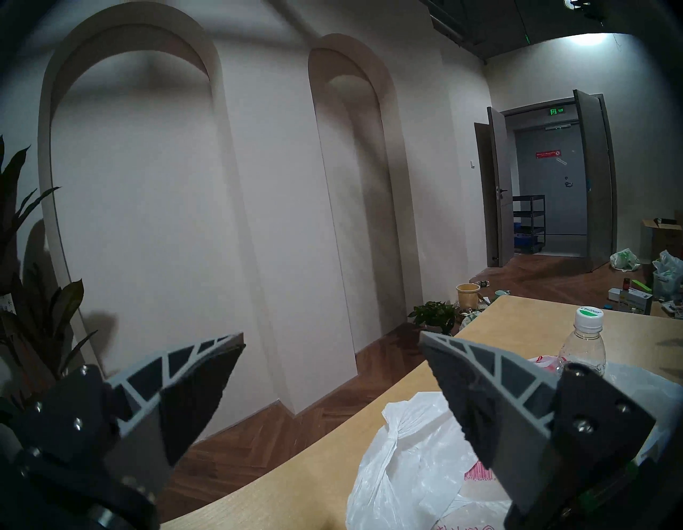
the surface at (448, 338) to the surface at (431, 294) straight line	228 cm
farther from viewpoint the surface at (431, 294) vs the surface at (557, 118)	The surface at (557, 118)
camera range to the surface at (139, 310)	110 cm
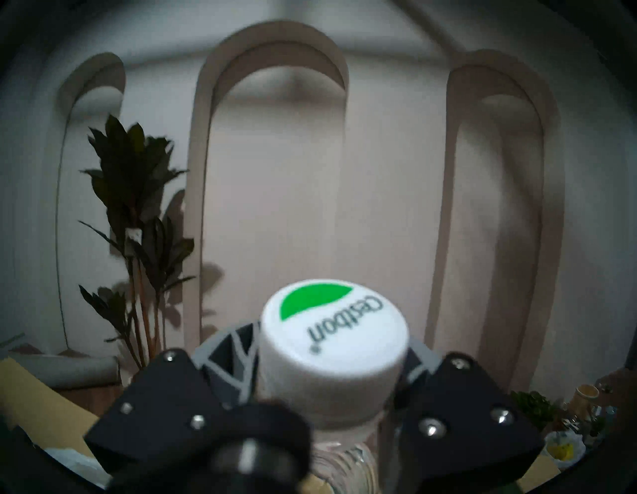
the surface at (247, 108) to the surface at (158, 214) straight line	79 cm
camera range to the surface at (187, 134)	119 cm
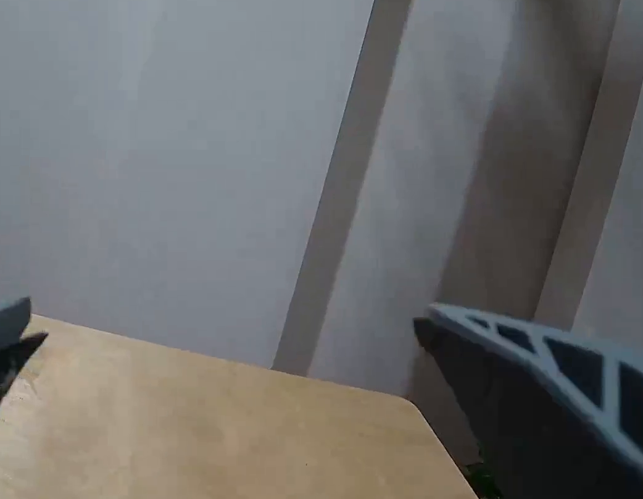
the surface at (638, 261) to the surface at (193, 270) straight line	126 cm
camera range to the surface at (193, 270)	150 cm
